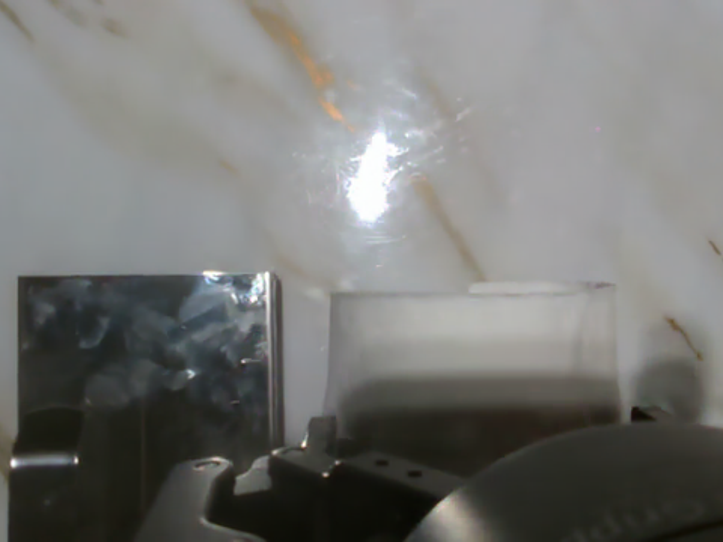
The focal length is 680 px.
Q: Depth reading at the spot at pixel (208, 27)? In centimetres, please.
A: 27.0 cm
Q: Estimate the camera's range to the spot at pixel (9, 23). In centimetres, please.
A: 27.1 cm
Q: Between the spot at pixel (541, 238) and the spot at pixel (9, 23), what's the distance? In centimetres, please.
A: 22.5 cm
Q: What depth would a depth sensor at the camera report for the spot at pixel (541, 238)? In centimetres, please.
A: 26.8 cm
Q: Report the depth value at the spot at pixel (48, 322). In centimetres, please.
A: 26.0 cm
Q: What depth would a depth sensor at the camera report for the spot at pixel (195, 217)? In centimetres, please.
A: 26.9 cm
